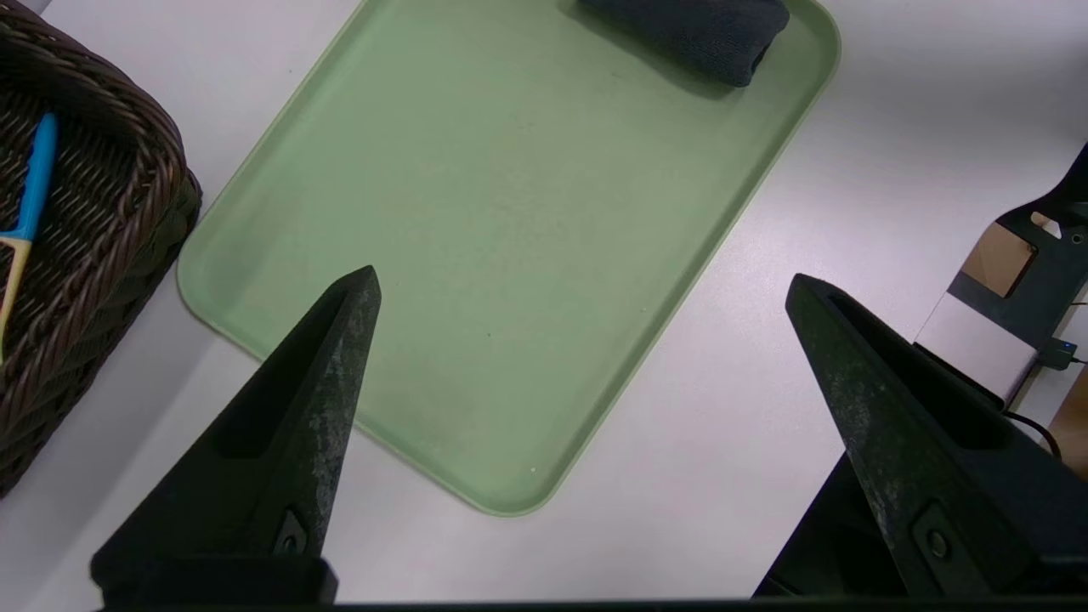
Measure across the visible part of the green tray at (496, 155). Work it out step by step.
Actual span ~ 27.4 cm
Edge pixels: (332, 44), (690, 285)
Span in the image = sqrt((690 - 332)**2 + (285 - 44)**2) = 432 px
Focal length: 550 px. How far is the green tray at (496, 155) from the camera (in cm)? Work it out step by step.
Depth = focal length * actual span / span in the image = 550 * 27.4 / 432 = 34.9 cm
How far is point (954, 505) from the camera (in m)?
0.073
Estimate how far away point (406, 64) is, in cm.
35.1
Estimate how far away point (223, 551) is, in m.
0.063
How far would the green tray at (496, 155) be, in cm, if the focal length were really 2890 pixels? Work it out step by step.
Depth = focal length * actual span / span in the image = 2890 * 27.4 / 432 = 183.3 cm
